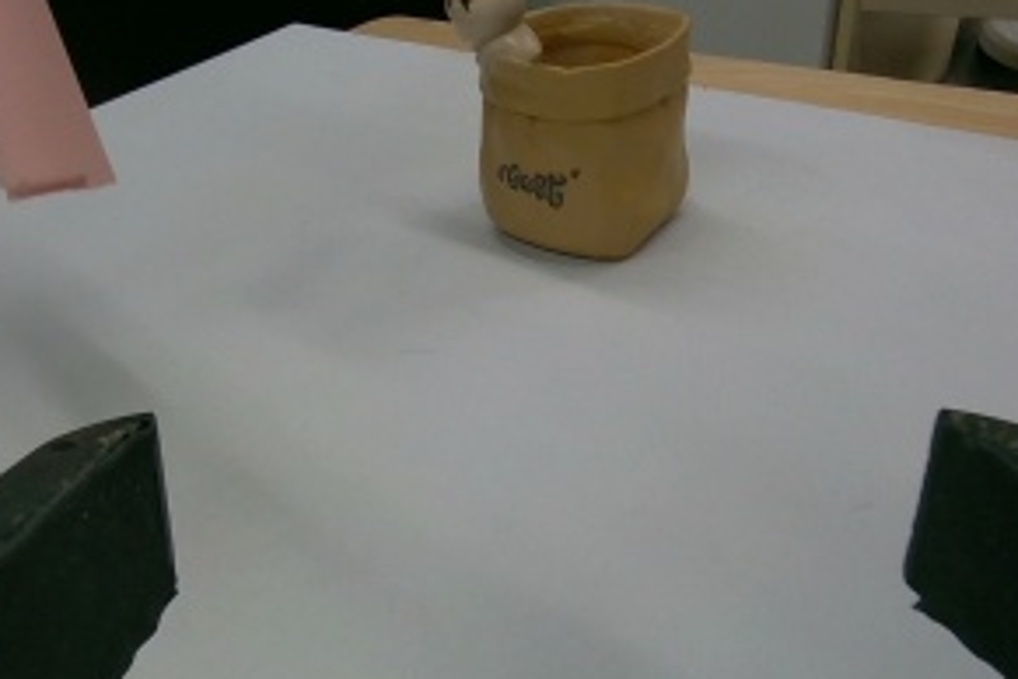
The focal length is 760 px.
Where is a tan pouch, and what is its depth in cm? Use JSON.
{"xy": [585, 169], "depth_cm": 27.6}
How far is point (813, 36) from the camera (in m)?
1.359
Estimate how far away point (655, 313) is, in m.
0.270
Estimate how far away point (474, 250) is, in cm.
32.4
